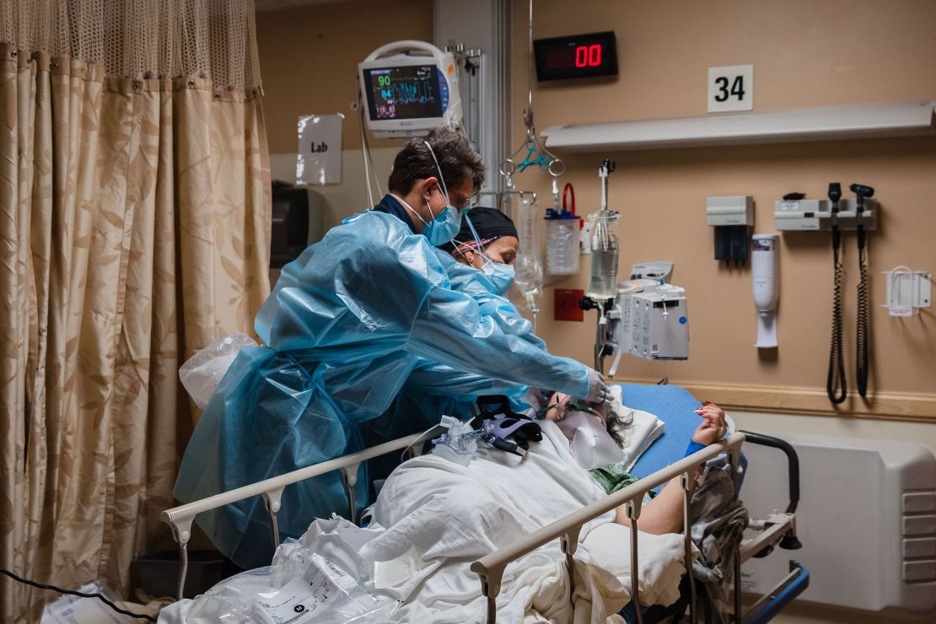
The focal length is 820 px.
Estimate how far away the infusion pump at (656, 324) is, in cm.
221.5
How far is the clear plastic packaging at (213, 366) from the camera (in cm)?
209.4
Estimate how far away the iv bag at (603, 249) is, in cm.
237.5
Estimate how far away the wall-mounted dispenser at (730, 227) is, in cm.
303.7
